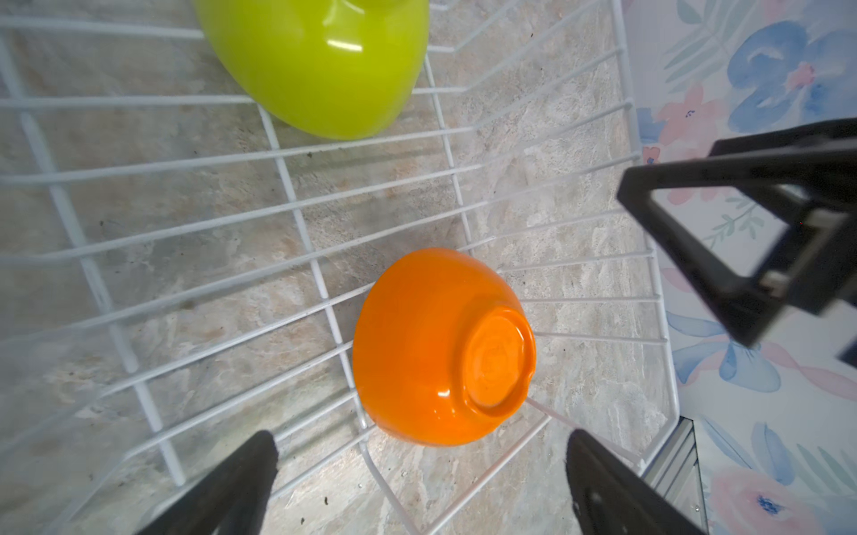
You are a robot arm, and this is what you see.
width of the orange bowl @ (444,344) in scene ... 9.7cm
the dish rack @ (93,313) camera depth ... 13.3cm
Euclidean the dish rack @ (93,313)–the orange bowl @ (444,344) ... 15.7cm
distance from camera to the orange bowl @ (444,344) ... 14.1cm
